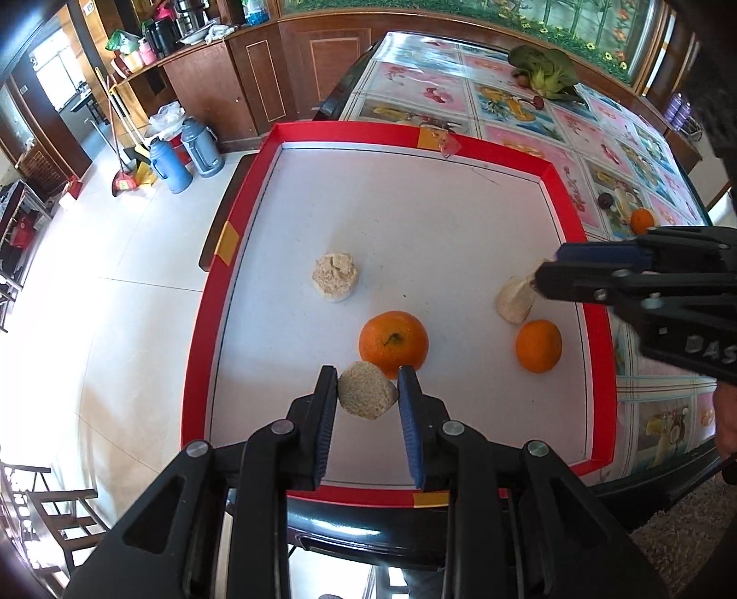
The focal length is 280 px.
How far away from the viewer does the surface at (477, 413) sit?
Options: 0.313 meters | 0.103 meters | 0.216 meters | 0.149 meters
0.149 meters
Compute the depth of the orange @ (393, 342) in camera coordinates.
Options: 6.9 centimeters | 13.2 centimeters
13.2 centimeters
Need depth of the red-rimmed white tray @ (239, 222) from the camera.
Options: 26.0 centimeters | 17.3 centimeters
17.3 centimeters
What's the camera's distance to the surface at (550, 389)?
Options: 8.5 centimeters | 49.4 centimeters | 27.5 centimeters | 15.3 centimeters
15.3 centimeters
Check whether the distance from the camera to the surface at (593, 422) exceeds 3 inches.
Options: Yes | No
Yes
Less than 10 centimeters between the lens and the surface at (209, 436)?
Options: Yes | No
No
